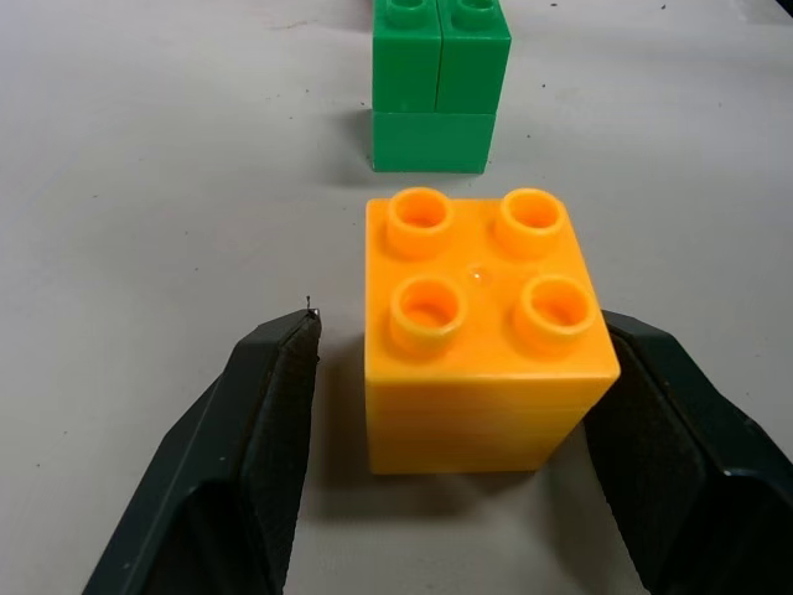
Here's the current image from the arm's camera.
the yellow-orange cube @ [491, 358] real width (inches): 1.3
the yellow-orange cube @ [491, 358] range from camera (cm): 6.6
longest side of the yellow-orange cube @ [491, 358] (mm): 49
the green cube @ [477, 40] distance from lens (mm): 112
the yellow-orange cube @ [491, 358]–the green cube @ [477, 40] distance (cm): 8.2
